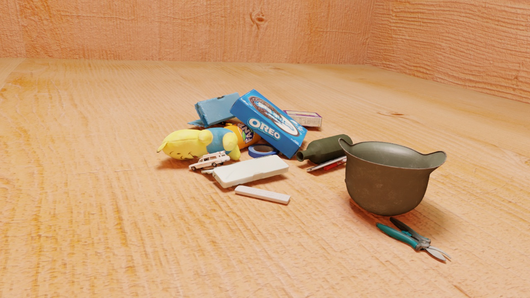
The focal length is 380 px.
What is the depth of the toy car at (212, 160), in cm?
98.6
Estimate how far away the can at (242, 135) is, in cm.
118.3
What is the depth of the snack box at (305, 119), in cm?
148.8
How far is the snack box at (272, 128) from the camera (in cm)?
120.9
